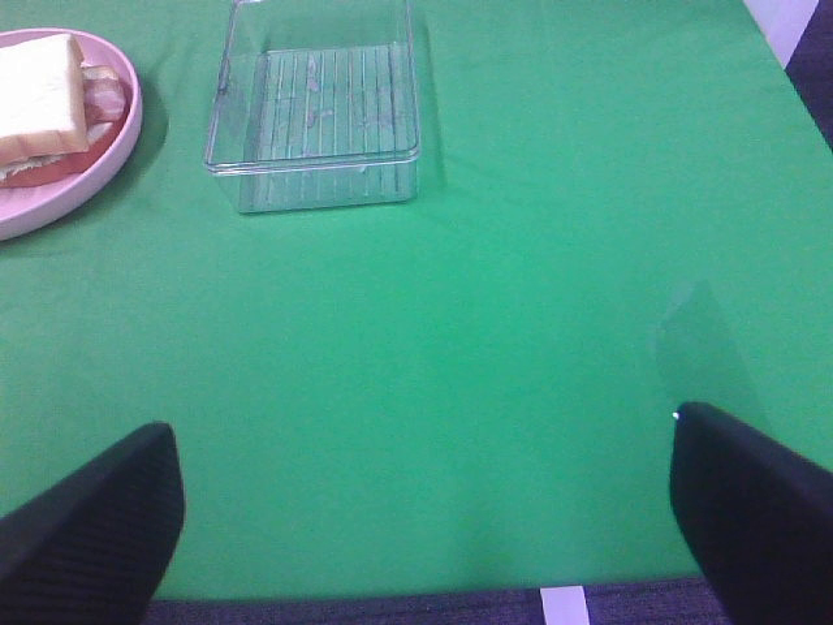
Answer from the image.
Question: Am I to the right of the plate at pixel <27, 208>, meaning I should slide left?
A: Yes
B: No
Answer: A

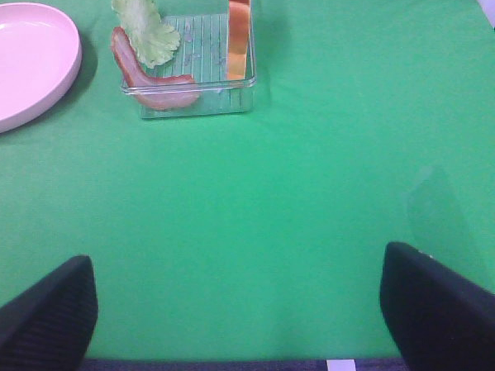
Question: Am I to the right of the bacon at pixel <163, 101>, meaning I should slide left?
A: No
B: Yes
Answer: B

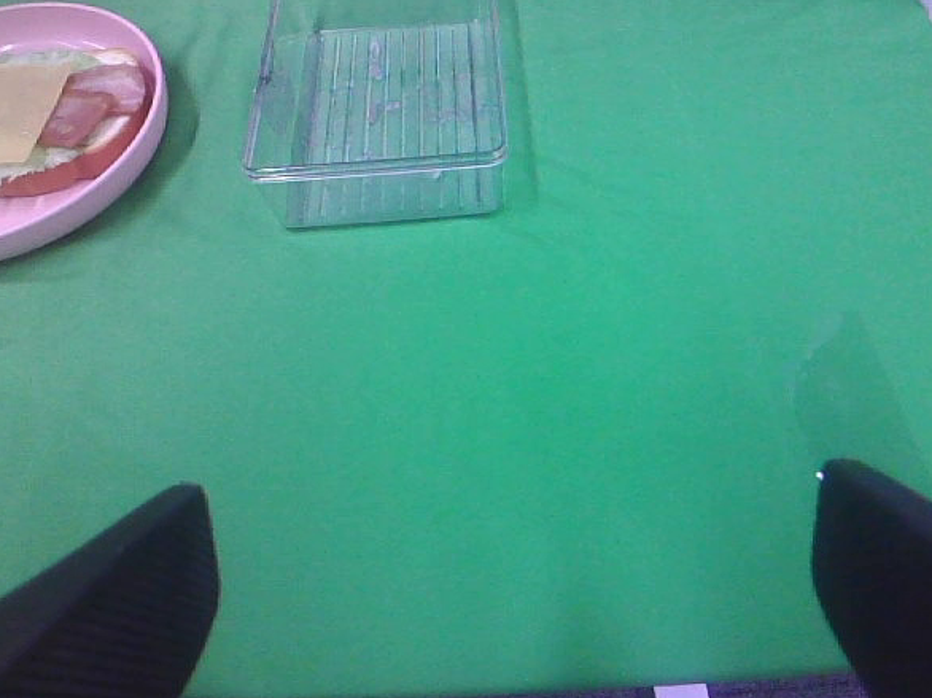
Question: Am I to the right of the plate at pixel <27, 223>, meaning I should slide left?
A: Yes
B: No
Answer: A

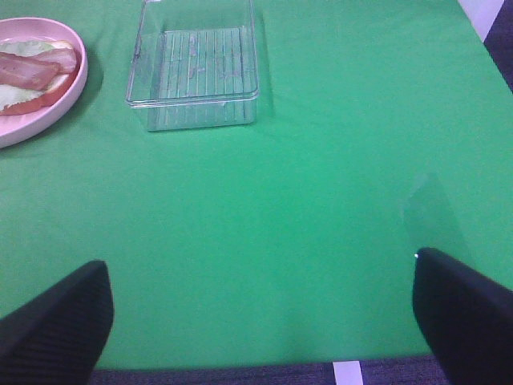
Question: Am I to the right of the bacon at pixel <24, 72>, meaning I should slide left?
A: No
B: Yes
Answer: B

